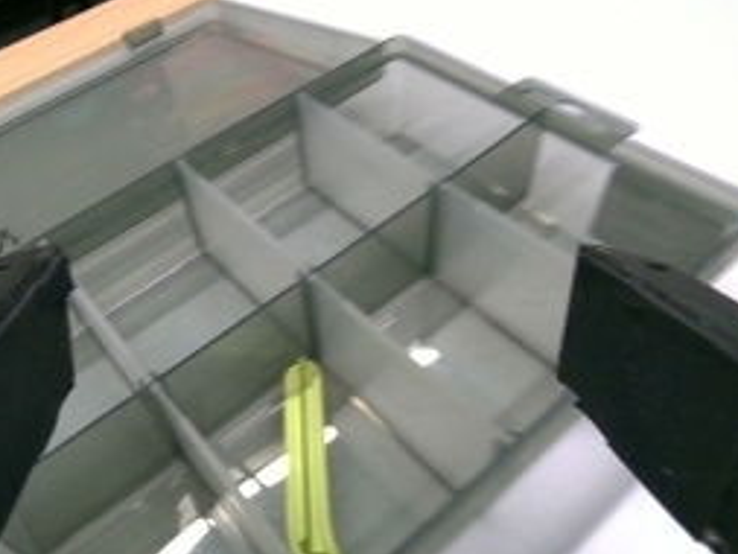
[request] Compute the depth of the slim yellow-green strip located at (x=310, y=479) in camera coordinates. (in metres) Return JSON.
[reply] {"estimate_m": 0.160}
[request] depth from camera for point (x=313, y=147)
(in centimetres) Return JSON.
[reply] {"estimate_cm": 21.7}
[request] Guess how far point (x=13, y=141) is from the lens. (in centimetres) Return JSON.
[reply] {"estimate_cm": 25.7}
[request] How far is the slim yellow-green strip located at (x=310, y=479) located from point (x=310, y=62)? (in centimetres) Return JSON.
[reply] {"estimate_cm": 18.5}
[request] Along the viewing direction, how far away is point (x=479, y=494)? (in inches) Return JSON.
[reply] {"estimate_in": 4.9}
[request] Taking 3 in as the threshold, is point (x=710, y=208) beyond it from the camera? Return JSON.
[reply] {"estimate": true}
